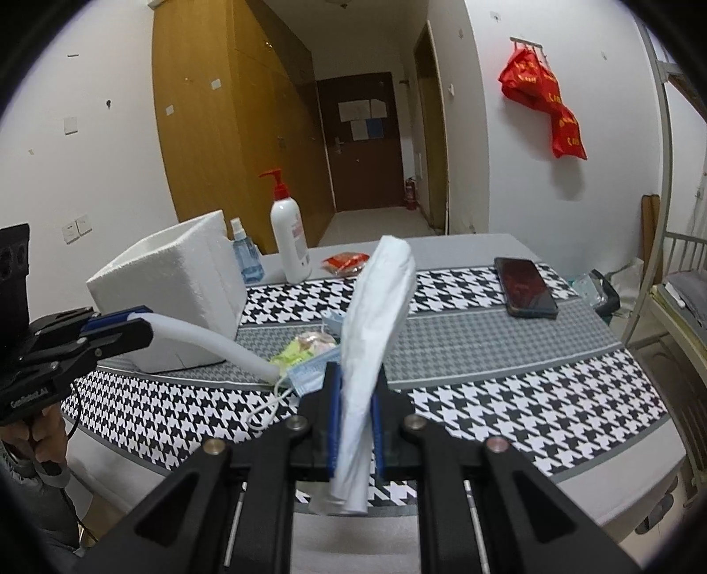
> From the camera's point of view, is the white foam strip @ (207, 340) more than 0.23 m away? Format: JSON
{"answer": false}
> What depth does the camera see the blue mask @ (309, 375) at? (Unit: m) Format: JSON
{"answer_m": 0.237}
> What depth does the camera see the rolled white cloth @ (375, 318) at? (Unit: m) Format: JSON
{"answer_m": 0.115}
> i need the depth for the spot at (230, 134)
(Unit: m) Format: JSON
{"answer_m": 1.176}
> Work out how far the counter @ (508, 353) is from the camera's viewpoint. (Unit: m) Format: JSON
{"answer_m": 0.263}
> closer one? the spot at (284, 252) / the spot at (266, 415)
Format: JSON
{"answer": "spot at (266, 415)"}
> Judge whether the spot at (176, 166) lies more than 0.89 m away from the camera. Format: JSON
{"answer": true}
